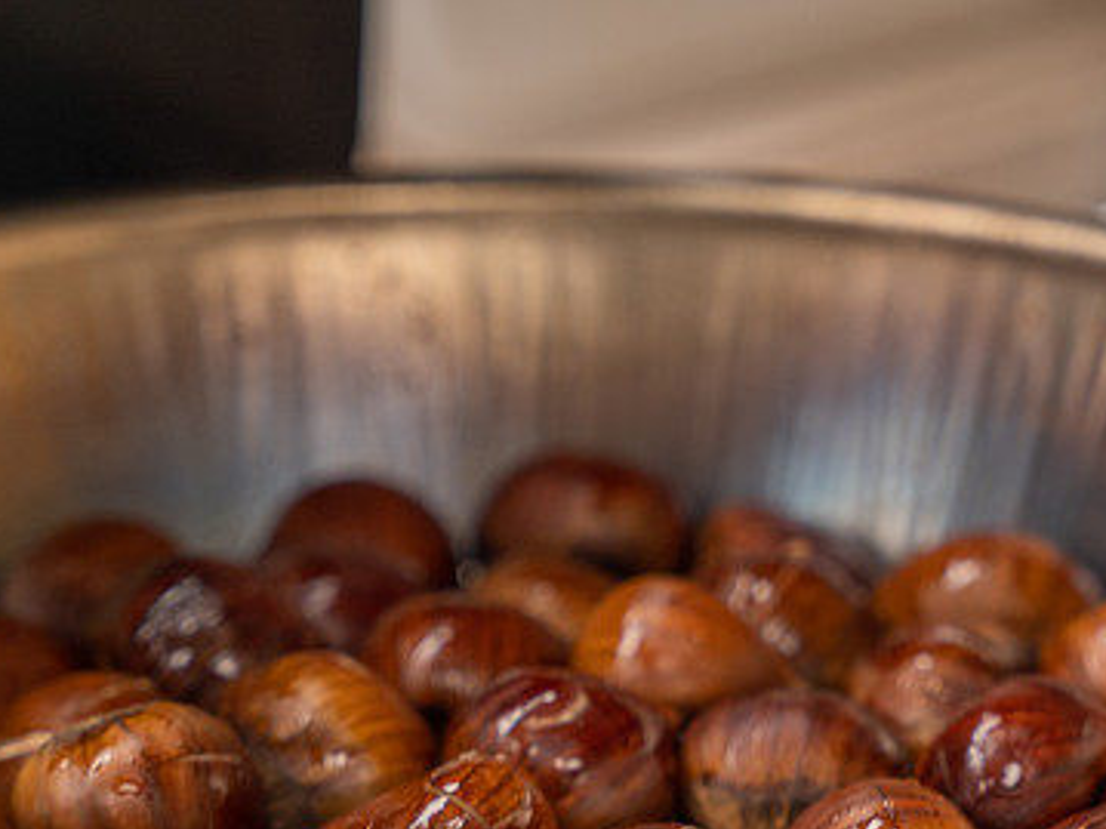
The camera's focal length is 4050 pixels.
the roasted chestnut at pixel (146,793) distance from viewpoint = 50 centimeters
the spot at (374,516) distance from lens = 58 centimeters
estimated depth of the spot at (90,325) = 59 centimeters
